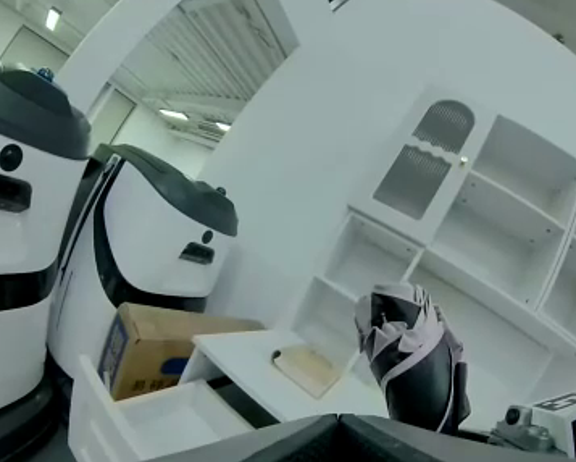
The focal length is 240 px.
The scene depth at point 163,443 is 37.7 cm.
In camera coordinates, point 423,134 has a depth of 84.1 cm.
The distance between the lens and point 431,414 is 12.7 cm.
Relative to the camera, point 441,199 sits at a depth of 73.1 cm.
The distance between the lens and point 538,407 is 11.0 cm.
Point 471,252 appears at a camera distance of 83.3 cm.
The camera is separated from point 120,233 by 77.1 cm.
Point 471,252 lies at a distance from point 441,199 of about 32.4 cm.
